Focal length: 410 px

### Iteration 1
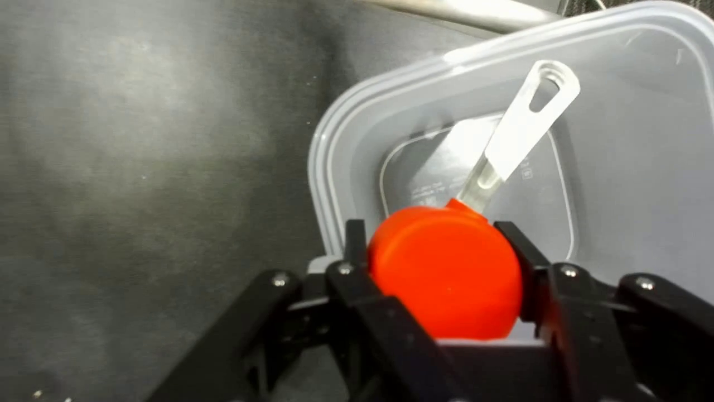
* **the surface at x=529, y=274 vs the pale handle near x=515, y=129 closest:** The surface at x=529, y=274
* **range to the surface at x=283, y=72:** 239 millimeters
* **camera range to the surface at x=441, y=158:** 240 millimeters
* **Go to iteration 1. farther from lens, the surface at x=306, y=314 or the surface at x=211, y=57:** The surface at x=211, y=57

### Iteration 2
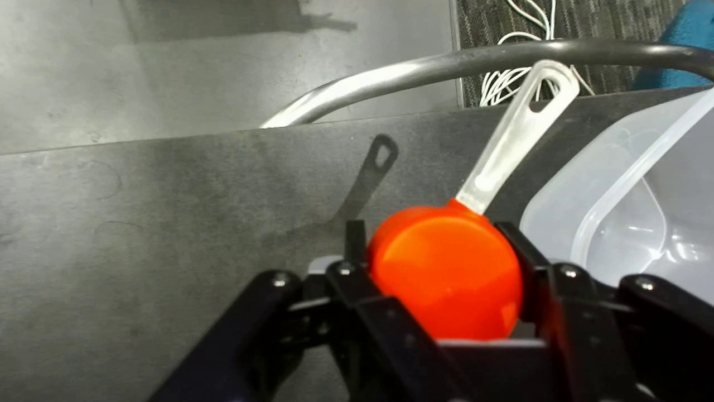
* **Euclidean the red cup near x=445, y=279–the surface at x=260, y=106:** 1021 millimeters
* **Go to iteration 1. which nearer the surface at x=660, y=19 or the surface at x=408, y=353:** The surface at x=408, y=353
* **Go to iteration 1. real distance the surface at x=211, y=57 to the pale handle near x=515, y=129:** 173 millimeters
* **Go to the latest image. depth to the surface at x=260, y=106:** 1074 millimeters
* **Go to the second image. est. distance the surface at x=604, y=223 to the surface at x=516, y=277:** 225 millimeters
